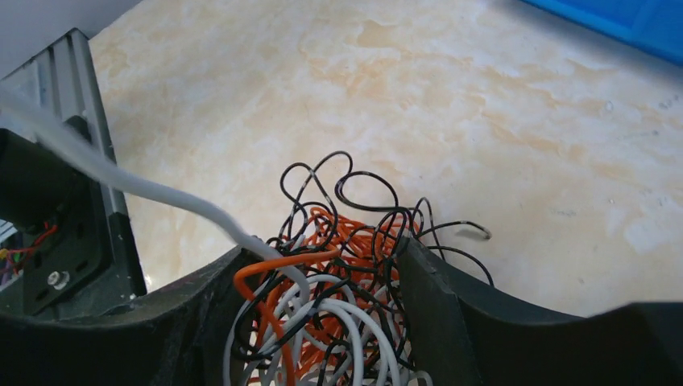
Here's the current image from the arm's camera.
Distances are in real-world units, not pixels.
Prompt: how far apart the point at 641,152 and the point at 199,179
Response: 28 cm

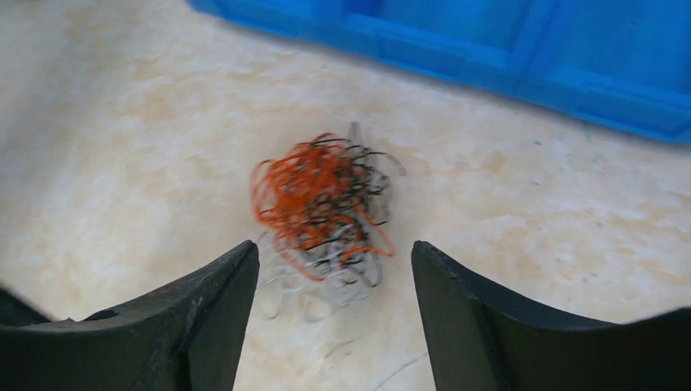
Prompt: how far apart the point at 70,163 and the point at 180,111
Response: 12 cm

